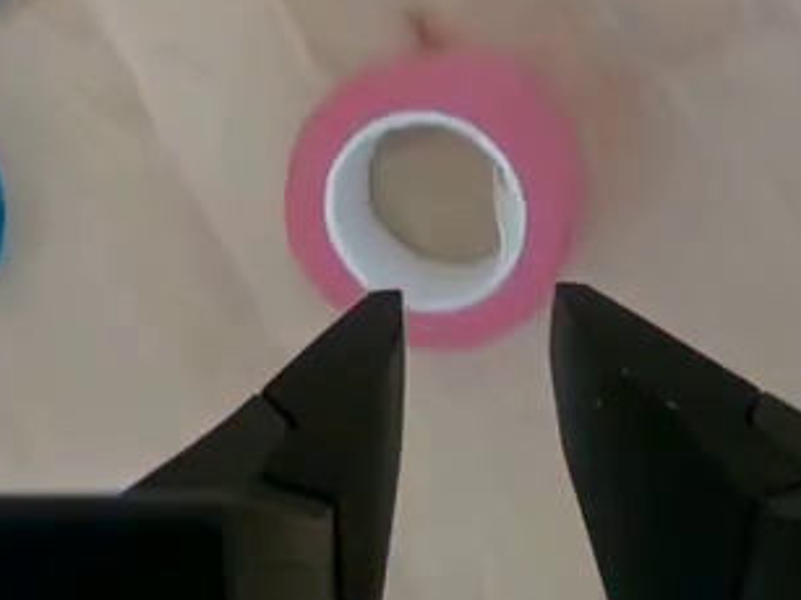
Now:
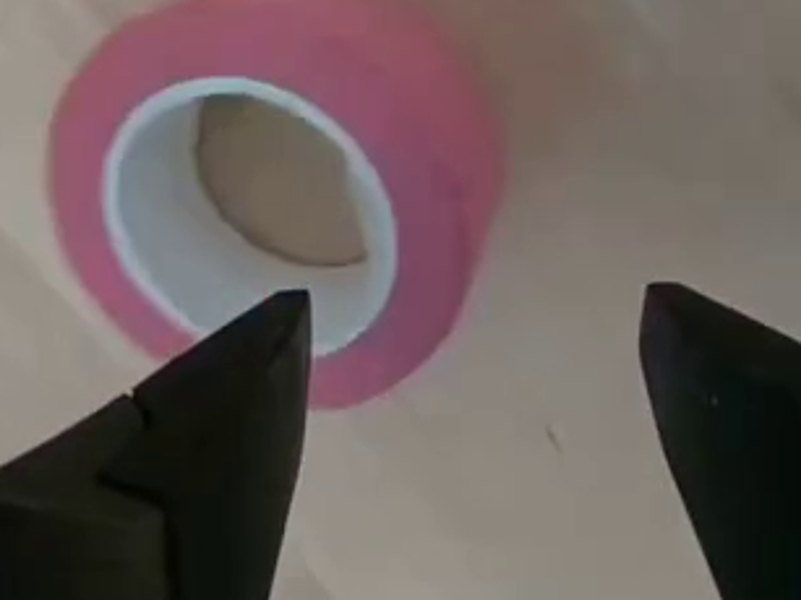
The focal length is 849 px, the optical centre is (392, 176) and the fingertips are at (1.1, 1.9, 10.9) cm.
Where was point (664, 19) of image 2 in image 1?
[705, 121]
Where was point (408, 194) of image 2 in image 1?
[536, 203]
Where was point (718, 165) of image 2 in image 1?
[729, 222]
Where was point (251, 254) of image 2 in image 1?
[396, 246]
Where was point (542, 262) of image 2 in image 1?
[603, 275]
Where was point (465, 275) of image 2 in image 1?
[558, 268]
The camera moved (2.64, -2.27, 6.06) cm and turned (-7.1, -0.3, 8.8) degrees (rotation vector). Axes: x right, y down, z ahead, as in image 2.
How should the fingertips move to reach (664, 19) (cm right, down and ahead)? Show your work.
Same point in image 1: (705, 121)
Lens distortion: small
Without the rotation = (705, 121) rotated by (7.1, 0.3, -8.8) degrees = (696, -35)
Shift in y = -35 - 19 = -54 px
Pixels from centre = -35 - 176 = -211 px
Depth = (focal length * move down - pixels from centre * move ahead) / shift = (849 * (-2.27) - (-211) * 6.06) / (-54) = (-1927.23 - (-1278.66)) / (-54) = -648.57 / (-54) = 12.0 cm
Right of the camera = (x - centre x) * depth / focal length = (664 - 392) * 12.0 / 849 = 3.8 cm
Down from the camera = (y - centre y) * depth / focal length = (19 - 176) * 12.0 / 849 = -2.2 cm
From the fingertips = (right, down, depth) - fingertips = (3.8, -2.2, 12.0) - (1.1, 1.9, 10.9) = (2.7, -4.1, 1.1) cm
Would the fingertips close on that exact spot? no
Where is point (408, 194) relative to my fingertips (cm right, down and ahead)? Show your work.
Same point in image 1: (536, 203)
Lens distortion: small
Without the rotation = (536, 203) rotated by (7.1, 0.3, -8.8) degrees = (536, 75)
Shift in x = 536 - 408 = 128 px
Pixels from centre = 536 - 392 = 144 px
Depth = (focal length * move right - pixels from centre * move ahead) / shift = (849 * 2.64 - 144 * 6.06) / 128 = (2241.36 - 872.64) / 128 = 1368.72 / 128 = 10.7 cm
Right of the camera = (x - centre x) * depth / focal length = (408 - 392) * 10.7 / 849 = 0.2 cm
Down from the camera = (y - centre y) * depth / focal length = (194 - 176) * 10.7 / 849 = 0.2 cm
From the fingertips = (right, down, depth) - fingertips = (0.2, 0.2, 10.7) - (1.1, 1.9, 10.9) = (-0.9, -1.7, -0.2) cm
Would the fingertips close on that exact spot? maybe
